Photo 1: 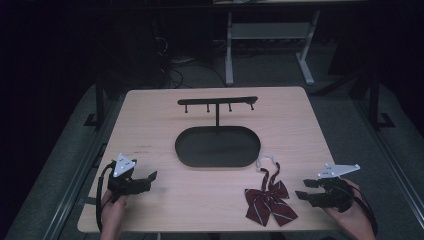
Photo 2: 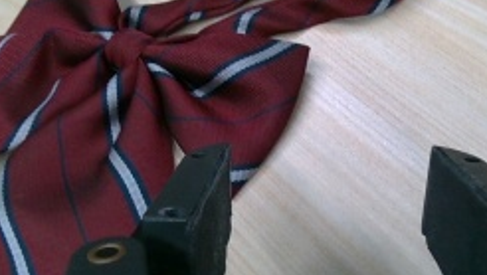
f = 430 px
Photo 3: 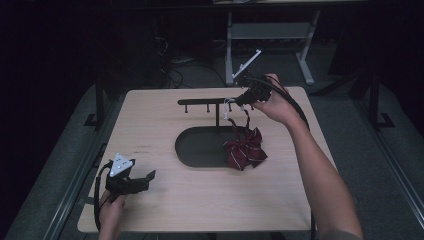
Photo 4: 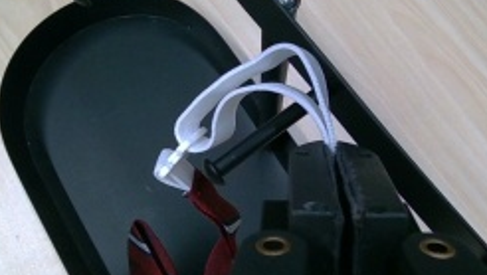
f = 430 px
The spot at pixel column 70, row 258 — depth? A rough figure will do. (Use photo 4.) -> approximately 11 in
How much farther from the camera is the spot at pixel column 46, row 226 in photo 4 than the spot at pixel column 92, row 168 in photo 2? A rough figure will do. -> 5 in
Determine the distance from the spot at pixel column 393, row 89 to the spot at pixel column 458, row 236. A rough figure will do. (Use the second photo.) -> approximately 3 in
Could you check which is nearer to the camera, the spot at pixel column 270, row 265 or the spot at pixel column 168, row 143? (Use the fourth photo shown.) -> the spot at pixel column 270, row 265
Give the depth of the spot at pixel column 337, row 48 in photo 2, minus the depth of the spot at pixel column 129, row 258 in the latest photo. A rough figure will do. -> -5 in
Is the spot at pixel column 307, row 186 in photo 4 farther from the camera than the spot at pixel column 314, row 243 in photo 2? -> no
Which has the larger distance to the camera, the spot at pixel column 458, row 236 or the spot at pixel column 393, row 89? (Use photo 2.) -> the spot at pixel column 393, row 89
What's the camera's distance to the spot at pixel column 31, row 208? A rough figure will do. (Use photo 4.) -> approximately 12 in
